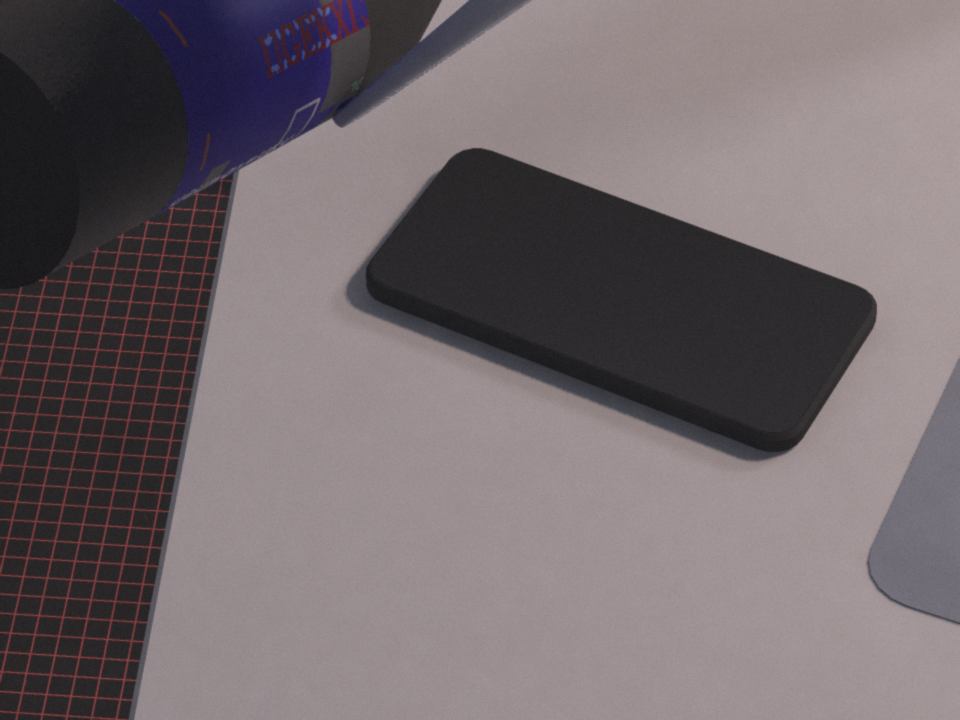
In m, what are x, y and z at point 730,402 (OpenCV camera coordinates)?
(0.077, 0.013, 1.105)

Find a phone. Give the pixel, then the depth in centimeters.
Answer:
[624,298], 113.6 centimeters

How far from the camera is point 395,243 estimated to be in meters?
1.153

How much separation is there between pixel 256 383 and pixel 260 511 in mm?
53

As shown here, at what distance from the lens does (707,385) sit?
111.0 centimetres

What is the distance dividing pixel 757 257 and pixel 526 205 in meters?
0.078

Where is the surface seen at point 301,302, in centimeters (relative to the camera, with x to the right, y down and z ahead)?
(-5.7, -1.8, 114.7)

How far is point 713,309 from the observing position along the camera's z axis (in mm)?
1132

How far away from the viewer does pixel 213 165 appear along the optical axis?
83.0 centimetres

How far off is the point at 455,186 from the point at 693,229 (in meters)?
0.080

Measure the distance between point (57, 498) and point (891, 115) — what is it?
2.575 ft

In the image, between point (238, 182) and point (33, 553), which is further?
point (33, 553)

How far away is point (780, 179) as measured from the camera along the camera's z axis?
1184mm

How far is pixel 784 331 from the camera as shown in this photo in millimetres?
1125

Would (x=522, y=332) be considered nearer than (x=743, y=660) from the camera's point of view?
No

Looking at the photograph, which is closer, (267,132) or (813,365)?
(267,132)

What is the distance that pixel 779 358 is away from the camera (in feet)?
3.667

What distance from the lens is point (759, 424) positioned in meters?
1.099
